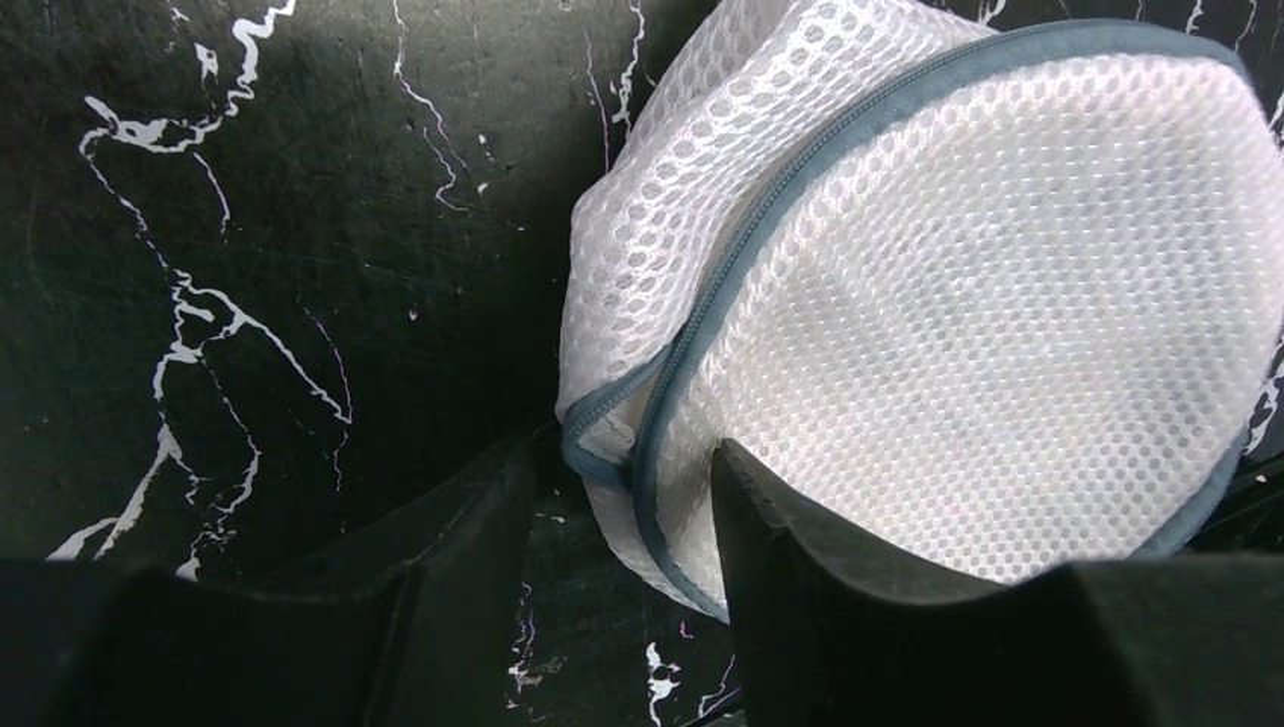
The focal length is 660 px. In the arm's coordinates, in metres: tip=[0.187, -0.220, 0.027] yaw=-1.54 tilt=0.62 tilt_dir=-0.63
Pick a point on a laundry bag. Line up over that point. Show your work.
Laundry bag: at (928, 230)
Where the gripper would land: (619, 447)
Error right in the image ≈ 0.058 m
Error up in the image ≈ 0.049 m
Image right, in the arm's axes = (cos(yaw), sin(yaw)) = (cos(-1.54), sin(-1.54)) = (0.031, -1.000)
Image up, in the arm's axes = (-sin(yaw), cos(yaw)) = (1.000, 0.031)
Move = error right × image right + error up × image up = 0.058 × (0.031, -1.000) + 0.049 × (1.000, 0.031) = (0.051, -0.056) m
New position = tip + move = (0.187, -0.220) + (0.051, -0.056) = (0.238, -0.276) m
Length of the move = √(0.051² + (-0.056)²) = 0.076 m
Lined up already (within 0.02 m)? 0.076 ≥ 0.02, so no
